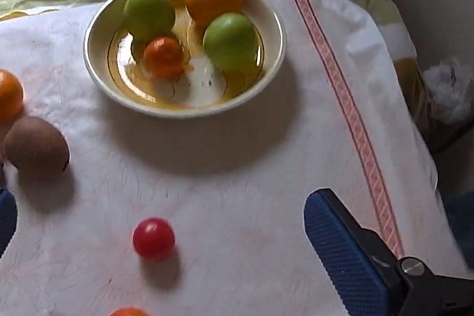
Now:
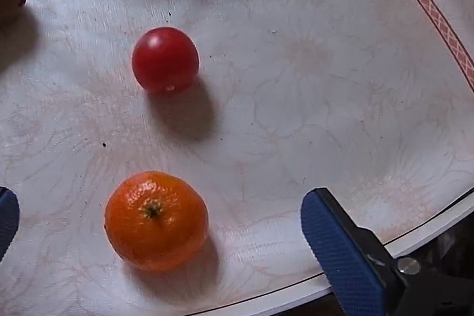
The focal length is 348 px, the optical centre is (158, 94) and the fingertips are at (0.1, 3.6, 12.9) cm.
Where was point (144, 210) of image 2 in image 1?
out of view
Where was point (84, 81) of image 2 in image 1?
[102, 235]
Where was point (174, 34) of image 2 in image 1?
[162, 225]
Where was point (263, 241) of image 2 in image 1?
out of view
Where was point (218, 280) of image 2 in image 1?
out of view
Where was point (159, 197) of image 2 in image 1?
out of view
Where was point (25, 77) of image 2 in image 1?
[64, 223]
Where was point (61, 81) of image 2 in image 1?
[87, 232]
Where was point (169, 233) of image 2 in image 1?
out of view
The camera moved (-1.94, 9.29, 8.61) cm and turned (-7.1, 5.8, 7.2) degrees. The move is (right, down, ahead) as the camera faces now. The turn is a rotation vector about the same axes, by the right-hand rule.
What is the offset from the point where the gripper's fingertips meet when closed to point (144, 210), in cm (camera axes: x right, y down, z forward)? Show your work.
Same point in image 1: out of view, so can't triangulate
Depth: about 11.3 cm
Right of the camera = (x - centre x) * depth / focal length = (144 - 158) * 11.3 / 348 = -0.5 cm
Down from the camera = (y - centre y) * depth / focal length = (210 - 94) * 11.3 / 348 = 3.8 cm
From the fingertips = (right, down, depth) - fingertips = (-0.5, 3.8, 11.3) - (0.1, 3.6, 12.9) = (-0.6, 0.2, -1.6) cm
Between the fingers? yes
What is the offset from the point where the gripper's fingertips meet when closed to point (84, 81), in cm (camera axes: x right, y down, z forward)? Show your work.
Same point in image 1: (102, 235)
Lens distortion: too large to triangulate
Depth: about 17.6 cm
Right of the camera = (x - centre x) * depth / focal length = (84 - 158) * 17.6 / 348 = -3.7 cm
Down from the camera = (y - centre y) * depth / focal length = (81 - 94) * 17.6 / 348 = -0.7 cm
From the fingertips = (right, down, depth) - fingertips = (-3.7, -0.7, 17.6) - (0.1, 3.6, 12.9) = (-3.8, -4.3, 4.7) cm
Between the fingers? no
